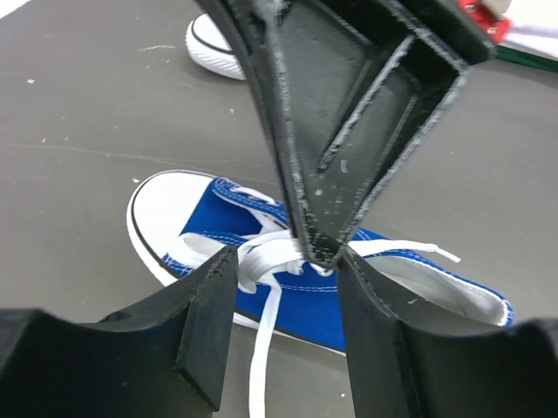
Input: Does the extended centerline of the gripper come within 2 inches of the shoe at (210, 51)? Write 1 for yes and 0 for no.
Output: 0
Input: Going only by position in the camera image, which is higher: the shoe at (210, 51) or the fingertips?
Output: the shoe at (210, 51)
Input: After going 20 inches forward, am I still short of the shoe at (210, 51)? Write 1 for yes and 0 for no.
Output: 0
